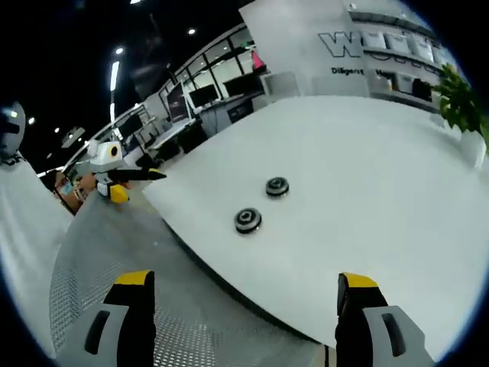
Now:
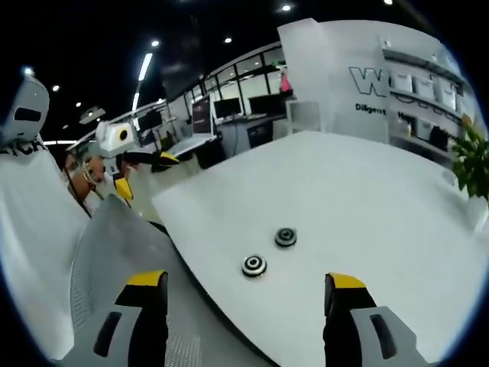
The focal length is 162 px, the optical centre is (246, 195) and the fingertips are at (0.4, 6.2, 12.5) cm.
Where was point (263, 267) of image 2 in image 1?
[257, 220]
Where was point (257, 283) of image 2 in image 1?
[252, 238]
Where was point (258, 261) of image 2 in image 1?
[251, 214]
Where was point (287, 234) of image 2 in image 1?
[277, 182]
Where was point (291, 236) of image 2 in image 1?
[282, 184]
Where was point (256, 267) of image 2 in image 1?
[249, 220]
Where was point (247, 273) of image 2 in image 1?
[241, 229]
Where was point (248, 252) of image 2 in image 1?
[240, 207]
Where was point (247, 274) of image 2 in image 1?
[241, 230]
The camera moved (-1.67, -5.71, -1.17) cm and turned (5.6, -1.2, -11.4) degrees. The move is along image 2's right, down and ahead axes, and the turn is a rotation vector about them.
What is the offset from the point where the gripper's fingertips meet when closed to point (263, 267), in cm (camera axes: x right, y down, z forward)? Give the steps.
Same point in image 1: (257, 220)
Lens distortion: too large to triangulate
Depth by eye ≈ 24.7 cm
Right of the camera ≈ 2.8 cm
Down from the camera ≈ 11.8 cm
Offset = (right, down, depth) - fingertips = (2.8, 11.8, 24.7) - (0.4, 6.2, 12.5) = (2.4, 5.6, 12.2) cm
Would the fingertips close on that exact spot? no
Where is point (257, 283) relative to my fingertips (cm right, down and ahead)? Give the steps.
Same point in image 1: (252, 238)
Lens distortion: too large to triangulate
Depth by eye ≈ 24.1 cm
Right of the camera ≈ 1.8 cm
Down from the camera ≈ 14.5 cm
Offset = (right, down, depth) - fingertips = (1.8, 14.5, 24.1) - (0.4, 6.2, 12.5) = (1.4, 8.3, 11.6) cm
Would the fingertips close on that exact spot? no
